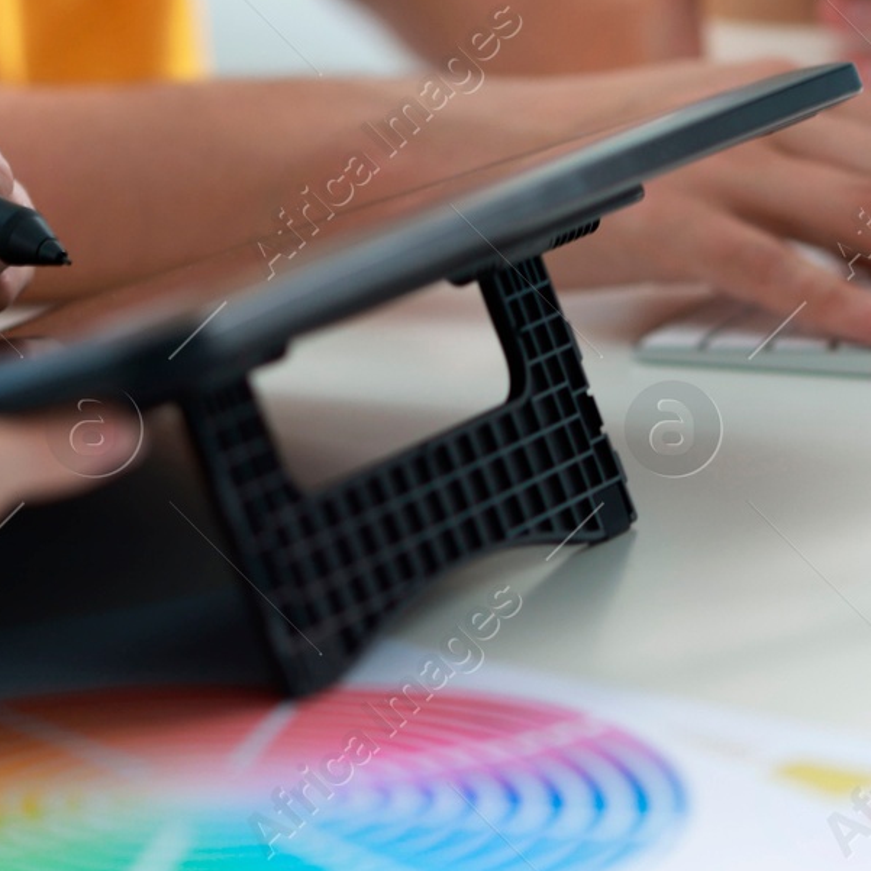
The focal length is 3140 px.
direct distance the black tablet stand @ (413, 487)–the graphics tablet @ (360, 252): 10 cm
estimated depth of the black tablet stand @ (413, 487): 76 cm
